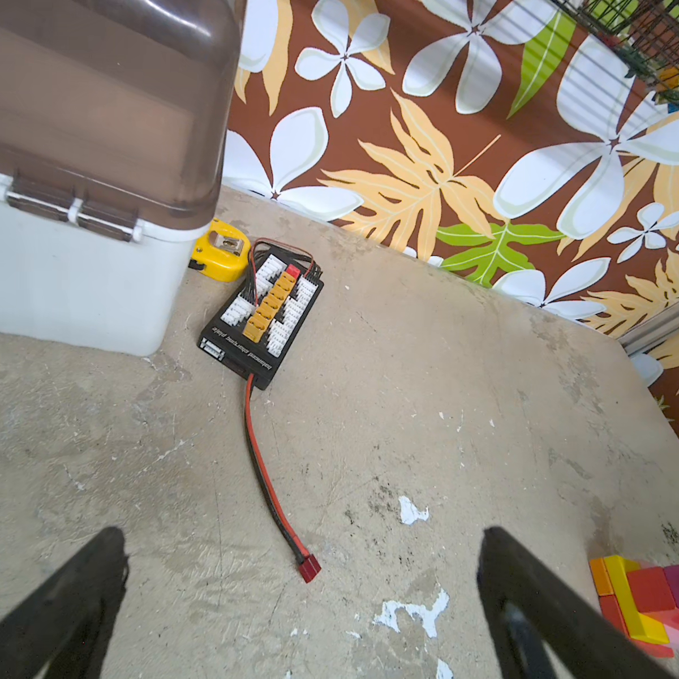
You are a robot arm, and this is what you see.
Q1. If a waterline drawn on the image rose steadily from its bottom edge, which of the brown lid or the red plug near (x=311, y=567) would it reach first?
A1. The red plug

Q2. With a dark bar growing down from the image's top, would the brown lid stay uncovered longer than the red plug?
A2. No

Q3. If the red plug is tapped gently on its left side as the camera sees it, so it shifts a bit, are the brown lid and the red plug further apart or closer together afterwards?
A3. Further apart

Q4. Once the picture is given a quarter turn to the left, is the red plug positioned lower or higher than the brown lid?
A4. Higher

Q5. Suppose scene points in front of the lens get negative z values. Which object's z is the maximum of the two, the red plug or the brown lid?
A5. The brown lid

